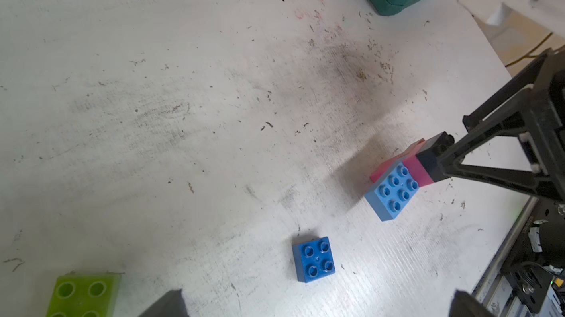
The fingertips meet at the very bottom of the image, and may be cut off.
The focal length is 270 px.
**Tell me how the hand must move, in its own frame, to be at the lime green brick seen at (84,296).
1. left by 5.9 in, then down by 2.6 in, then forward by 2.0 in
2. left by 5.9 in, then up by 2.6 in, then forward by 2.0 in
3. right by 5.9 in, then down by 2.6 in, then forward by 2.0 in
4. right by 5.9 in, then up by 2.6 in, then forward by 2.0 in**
1.

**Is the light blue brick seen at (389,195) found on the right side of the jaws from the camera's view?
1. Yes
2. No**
1.

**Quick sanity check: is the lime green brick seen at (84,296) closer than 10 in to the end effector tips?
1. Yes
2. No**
1.

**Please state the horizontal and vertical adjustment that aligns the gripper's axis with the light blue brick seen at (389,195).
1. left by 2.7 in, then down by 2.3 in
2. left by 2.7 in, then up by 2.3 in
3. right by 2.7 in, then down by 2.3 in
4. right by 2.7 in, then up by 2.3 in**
3.

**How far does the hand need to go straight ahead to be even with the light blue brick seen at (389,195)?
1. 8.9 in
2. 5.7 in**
2.

